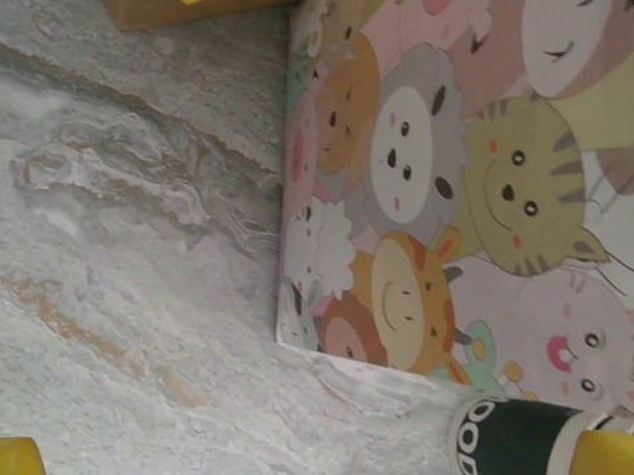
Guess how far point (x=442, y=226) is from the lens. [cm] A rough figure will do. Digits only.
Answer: 18
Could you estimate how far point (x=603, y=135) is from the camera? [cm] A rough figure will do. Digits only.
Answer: 13
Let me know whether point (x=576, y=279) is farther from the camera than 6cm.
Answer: Yes
